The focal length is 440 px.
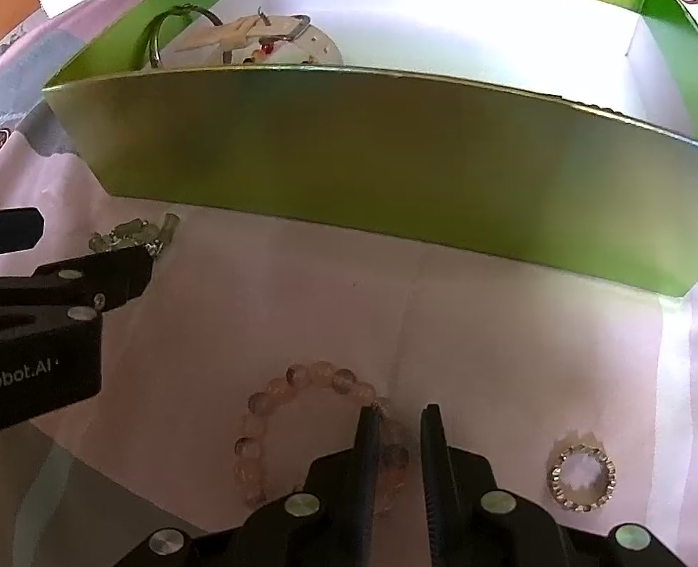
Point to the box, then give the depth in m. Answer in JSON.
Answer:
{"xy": [407, 150], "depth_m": 0.125}

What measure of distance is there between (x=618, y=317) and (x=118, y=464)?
185 mm

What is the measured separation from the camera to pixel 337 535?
0.234 feet

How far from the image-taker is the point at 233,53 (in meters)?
0.163

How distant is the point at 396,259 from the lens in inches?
6.23

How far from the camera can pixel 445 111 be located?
109mm

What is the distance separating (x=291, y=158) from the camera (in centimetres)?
14.3

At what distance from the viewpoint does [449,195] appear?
13.6 cm

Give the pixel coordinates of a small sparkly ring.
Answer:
(580,476)

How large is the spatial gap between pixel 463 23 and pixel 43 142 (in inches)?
11.67

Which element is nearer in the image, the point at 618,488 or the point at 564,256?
the point at 618,488

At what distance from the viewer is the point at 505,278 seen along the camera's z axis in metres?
0.149

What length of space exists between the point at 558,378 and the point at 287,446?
0.291 ft

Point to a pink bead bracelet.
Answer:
[290, 385]

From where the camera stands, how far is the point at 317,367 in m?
0.140

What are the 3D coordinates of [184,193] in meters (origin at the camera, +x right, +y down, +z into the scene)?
(-0.072, -0.039, 0.179)

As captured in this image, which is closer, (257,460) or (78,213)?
(257,460)

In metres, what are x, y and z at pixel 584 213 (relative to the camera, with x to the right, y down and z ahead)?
(0.072, -0.023, 0.121)

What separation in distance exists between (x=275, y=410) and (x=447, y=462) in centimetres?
6.3

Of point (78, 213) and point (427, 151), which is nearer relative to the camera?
point (427, 151)
